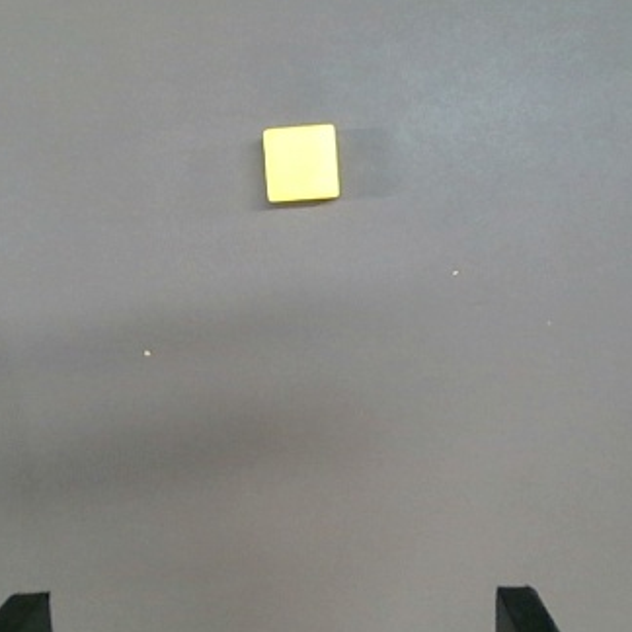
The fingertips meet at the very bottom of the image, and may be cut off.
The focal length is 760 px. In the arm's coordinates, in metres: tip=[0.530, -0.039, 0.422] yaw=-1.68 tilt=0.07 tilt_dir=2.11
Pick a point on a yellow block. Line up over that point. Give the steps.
Yellow block: pixel (301, 155)
Going straight down, the gripper lands at: (335, 319)
Error right in the picture: about -0.021 m
Error up in the picture: about 0.122 m
Picture right, in the arm's axes = (cos(yaw), sin(yaw)) = (cos(-1.68), sin(-1.68)) = (-0.109, -0.994)
Picture up, in the arm's axes = (-sin(yaw), cos(yaw)) = (0.994, -0.109)
Move = error right * picture right + error up * picture up = -0.021 * (-0.109, -0.994) + 0.122 * (0.994, -0.109) = (0.124, 0.008) m
New position = tip + move = (0.530, -0.039) + (0.124, 0.008) = (0.654, -0.031) m
Distance to move = sqrt(0.124^2 + 0.008^2) = 0.124 m
Already lined up (within 0.02 m)? 0.124 >= 0.02, so no
